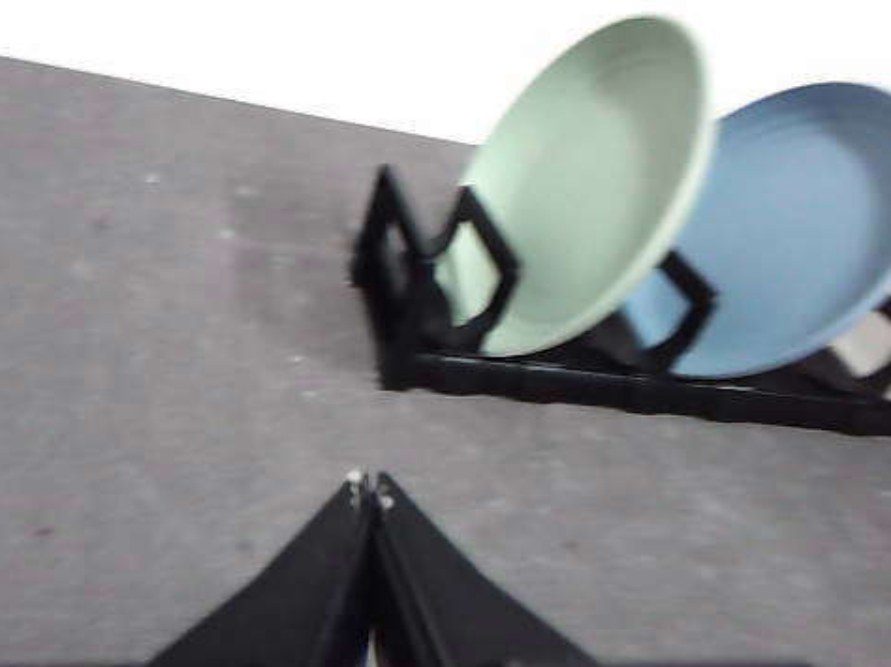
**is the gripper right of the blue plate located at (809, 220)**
no

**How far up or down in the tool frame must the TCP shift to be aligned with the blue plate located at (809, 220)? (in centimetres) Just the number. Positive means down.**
+4.1

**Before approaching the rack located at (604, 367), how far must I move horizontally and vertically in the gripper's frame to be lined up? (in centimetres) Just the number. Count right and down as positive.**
[+13.4, +11.8]

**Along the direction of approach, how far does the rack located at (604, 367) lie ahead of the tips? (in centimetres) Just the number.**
33.2

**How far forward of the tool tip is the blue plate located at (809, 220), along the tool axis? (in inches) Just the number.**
14.5

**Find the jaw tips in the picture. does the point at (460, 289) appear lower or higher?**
higher

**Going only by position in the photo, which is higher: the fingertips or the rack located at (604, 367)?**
the rack located at (604, 367)

